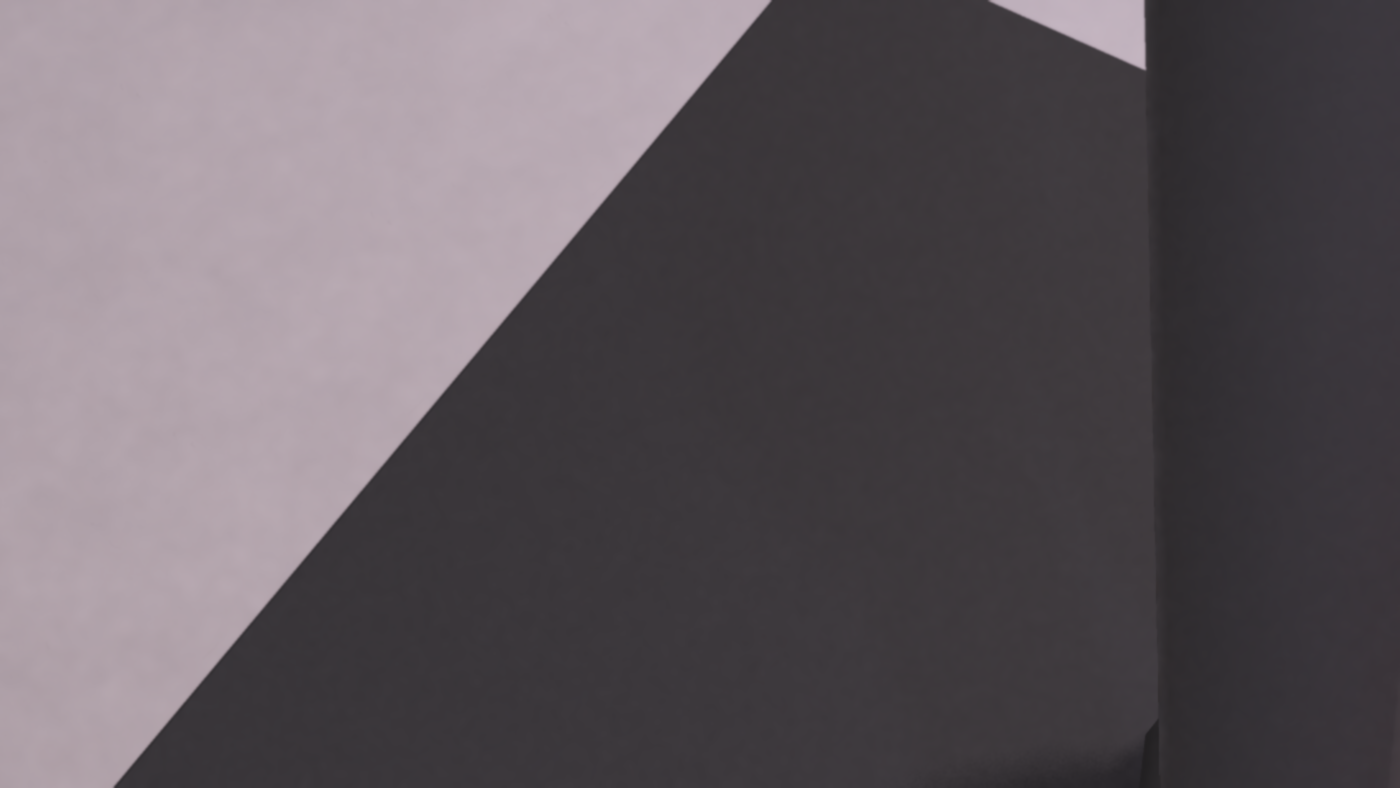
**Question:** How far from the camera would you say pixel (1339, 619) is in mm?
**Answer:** Roughly 512 mm.

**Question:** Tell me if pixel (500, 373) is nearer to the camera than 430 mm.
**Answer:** No

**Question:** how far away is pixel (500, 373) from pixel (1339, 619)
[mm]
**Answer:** About 488 mm, straight-line.

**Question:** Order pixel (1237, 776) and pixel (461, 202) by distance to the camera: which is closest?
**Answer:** Pixel (1237, 776).

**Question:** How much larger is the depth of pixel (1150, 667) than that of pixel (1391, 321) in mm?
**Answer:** Roughly 452 mm farther from the camera.

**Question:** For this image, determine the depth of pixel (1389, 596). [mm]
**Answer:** 511 mm from the camera.

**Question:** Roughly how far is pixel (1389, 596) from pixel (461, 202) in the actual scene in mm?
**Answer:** roughly 1387 mm

